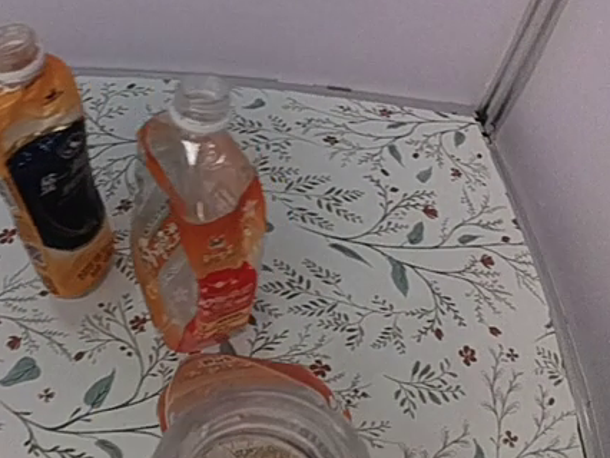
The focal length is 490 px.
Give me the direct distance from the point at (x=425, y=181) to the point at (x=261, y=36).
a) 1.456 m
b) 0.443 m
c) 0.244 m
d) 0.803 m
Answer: c
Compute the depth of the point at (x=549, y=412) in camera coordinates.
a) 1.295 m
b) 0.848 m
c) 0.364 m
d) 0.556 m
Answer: c
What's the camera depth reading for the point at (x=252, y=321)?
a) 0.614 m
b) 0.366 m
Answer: b
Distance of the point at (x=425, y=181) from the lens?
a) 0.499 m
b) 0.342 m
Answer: a
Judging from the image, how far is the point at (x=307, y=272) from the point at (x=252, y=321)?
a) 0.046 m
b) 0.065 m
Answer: b
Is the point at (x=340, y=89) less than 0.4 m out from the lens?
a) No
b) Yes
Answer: a
